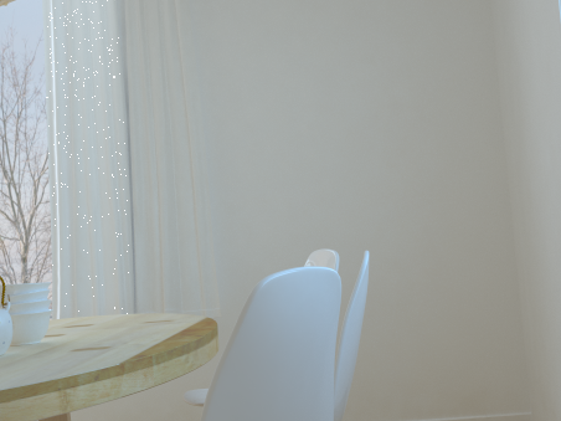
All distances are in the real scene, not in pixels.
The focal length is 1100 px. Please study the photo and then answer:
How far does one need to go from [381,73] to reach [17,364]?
3039mm

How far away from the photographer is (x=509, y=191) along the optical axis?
16.5 ft

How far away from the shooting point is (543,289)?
4283 mm

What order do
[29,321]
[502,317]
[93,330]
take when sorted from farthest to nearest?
[502,317] → [93,330] → [29,321]

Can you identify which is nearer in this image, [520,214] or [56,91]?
[520,214]

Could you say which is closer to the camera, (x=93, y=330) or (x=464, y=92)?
(x=93, y=330)

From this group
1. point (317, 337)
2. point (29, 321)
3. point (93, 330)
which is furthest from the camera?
point (93, 330)

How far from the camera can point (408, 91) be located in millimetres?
5076

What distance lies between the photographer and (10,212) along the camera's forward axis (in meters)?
5.32

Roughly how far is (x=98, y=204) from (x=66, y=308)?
495mm

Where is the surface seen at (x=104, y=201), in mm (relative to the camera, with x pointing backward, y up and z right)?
(-5084, 43, -806)

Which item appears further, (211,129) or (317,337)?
(211,129)

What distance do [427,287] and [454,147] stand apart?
0.66 metres

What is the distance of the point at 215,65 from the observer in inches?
203

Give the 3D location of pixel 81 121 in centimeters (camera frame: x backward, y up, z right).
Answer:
(-512, 42, -93)

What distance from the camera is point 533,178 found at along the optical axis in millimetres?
4257

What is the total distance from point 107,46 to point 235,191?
35.7 inches

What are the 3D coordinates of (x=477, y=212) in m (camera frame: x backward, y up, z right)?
(-5.04, -0.01, 0.90)

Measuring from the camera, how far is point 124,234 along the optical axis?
5058 millimetres

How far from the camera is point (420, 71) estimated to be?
5.07 meters

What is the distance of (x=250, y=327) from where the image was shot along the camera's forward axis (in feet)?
5.62

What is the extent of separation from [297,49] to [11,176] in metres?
1.51

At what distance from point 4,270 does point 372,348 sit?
1792 mm
